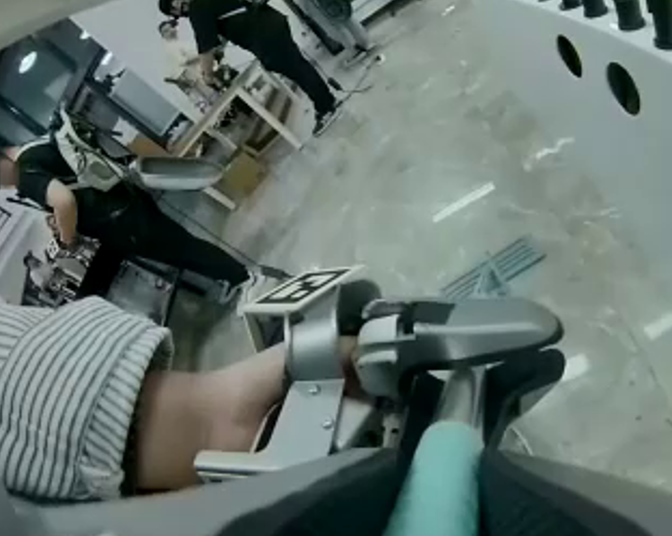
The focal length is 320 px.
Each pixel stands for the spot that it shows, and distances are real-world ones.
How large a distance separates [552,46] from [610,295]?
25.49 inches

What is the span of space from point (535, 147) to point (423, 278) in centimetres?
66.7

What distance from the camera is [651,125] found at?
357 millimetres

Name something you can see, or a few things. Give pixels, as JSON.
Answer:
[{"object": "striped sleeve", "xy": [7, 386]}]

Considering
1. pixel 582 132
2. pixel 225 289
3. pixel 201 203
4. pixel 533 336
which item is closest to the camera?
pixel 533 336

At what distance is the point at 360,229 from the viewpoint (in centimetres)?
155.0

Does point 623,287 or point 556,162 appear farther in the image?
point 556,162

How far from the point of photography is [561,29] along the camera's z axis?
48.9 cm

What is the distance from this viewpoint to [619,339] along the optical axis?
557 mm

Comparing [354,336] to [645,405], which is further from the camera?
[645,405]

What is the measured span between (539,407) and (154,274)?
2.257m

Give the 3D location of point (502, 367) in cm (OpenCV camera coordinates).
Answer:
(8.8, 5.4, 15.4)

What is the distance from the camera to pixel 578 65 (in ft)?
1.661

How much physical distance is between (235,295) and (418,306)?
7.127 feet

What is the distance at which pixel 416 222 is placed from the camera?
1.290 m

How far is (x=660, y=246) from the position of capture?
503 mm

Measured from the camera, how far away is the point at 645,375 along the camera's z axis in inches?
18.81

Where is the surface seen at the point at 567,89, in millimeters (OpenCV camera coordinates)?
(553, -480, 633)
